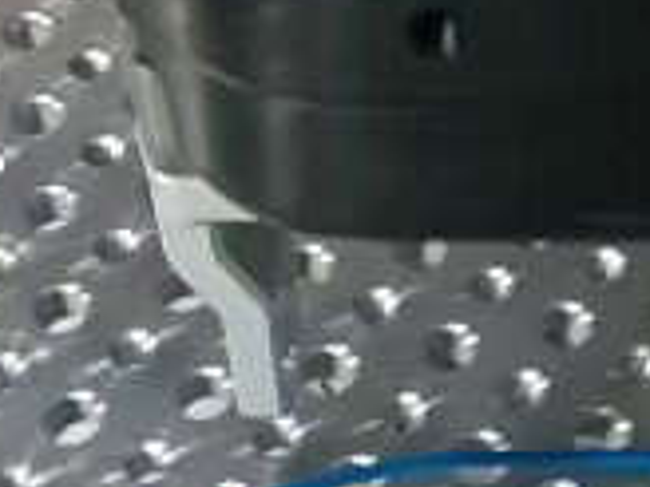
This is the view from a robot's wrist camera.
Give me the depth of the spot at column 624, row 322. 198 mm.
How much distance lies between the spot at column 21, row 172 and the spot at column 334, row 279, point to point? 58 mm.
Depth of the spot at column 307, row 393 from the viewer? 191 mm.
